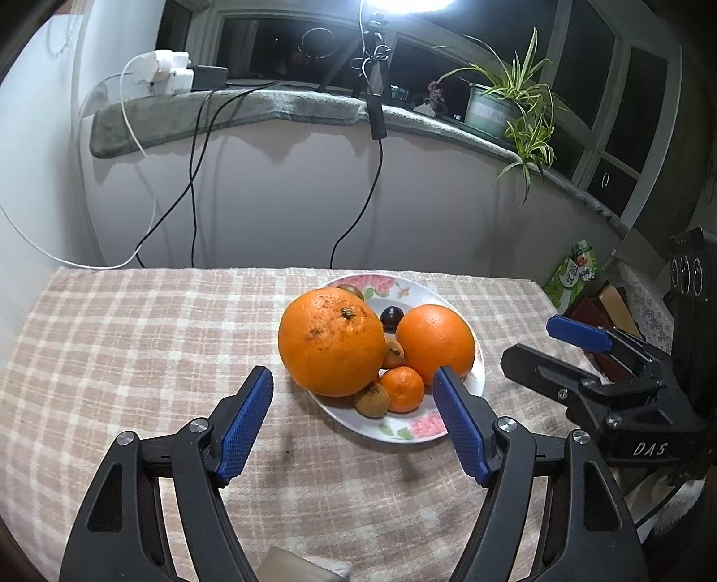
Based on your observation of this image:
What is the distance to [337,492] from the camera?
0.529 ft

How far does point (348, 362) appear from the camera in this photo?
0.157m

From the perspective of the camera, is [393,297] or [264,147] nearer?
[393,297]

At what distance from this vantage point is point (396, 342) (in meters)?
0.219

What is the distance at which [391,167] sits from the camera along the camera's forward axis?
16.15 inches

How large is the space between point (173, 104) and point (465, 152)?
471mm

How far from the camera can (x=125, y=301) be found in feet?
0.744

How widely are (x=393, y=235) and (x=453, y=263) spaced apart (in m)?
0.182

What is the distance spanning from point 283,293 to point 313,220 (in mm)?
200

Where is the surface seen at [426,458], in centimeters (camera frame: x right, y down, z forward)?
(6.0, 13.2, 19.2)

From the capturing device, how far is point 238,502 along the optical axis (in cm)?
13.9

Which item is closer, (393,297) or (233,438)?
(233,438)

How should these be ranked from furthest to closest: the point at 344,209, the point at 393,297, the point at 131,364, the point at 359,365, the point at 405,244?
the point at 405,244 → the point at 344,209 → the point at 393,297 → the point at 131,364 → the point at 359,365

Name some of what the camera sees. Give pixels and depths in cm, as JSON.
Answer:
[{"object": "dark plum", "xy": [390, 317], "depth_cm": 27.0}, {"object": "mandarin", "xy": [402, 388], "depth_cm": 19.8}, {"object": "green carton", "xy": [576, 273], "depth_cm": 63.4}, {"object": "flowered white plate", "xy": [478, 381], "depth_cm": 22.2}]

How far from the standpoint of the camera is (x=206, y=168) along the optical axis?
33.8cm

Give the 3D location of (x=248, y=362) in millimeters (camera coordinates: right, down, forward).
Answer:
(-92, 57, 224)

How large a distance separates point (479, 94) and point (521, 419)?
576 mm

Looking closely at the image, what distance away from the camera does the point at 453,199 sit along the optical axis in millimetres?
475
